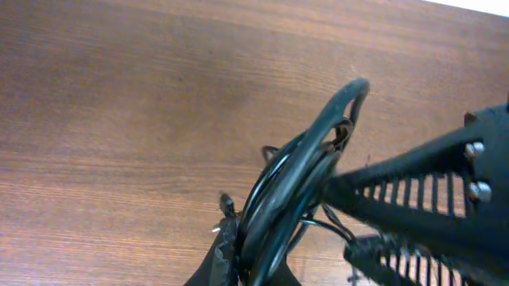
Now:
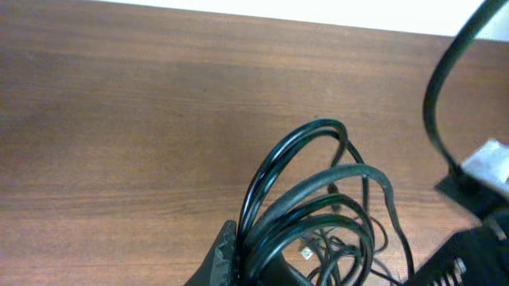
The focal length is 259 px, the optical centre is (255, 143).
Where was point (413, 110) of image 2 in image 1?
[448, 100]
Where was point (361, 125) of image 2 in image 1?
[385, 112]
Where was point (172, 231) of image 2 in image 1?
[158, 210]
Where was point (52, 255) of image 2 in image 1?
[21, 223]
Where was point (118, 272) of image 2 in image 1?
[93, 250]
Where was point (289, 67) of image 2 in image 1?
[310, 34]
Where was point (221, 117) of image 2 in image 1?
[226, 86]
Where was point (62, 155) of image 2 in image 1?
[40, 111]
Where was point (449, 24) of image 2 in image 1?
out of view
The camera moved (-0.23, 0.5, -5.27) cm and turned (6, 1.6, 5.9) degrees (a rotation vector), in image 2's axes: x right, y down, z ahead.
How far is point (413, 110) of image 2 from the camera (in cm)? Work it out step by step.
In image 1: (448, 100)
Lens distortion: small
With the camera's turn undone = (448, 100) rotated by (-6, -1.6, -5.9) degrees = (430, 110)
Shift in x = 430 - 413 = 17 px
Pixels from centre = 430 - 255 = 175 px
Depth = (focal length × move right - pixels from centre × move ahead) / shift = (259 × (-0.23) - 175 × (-5.27)) / 17 = (-59.57 - (-922.25)) / 17 = 862.68 / 17 = 50.7 cm
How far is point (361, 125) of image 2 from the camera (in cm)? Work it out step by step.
In image 1: (385, 112)
Lens distortion: small
With the camera's turn undone = (385, 112) rotated by (-6, -1.6, -5.9) degrees = (373, 127)
Shift in x = 373 - 361 = 12 px
Pixels from centre = 373 - 255 = 118 px
Depth = (focal length × move right - pixels from centre × move ahead) / shift = (259 × (-0.23) - 118 × (-5.27)) / 12 = (-59.57 - (-621.86)) / 12 = 562.29 / 12 = 46.9 cm
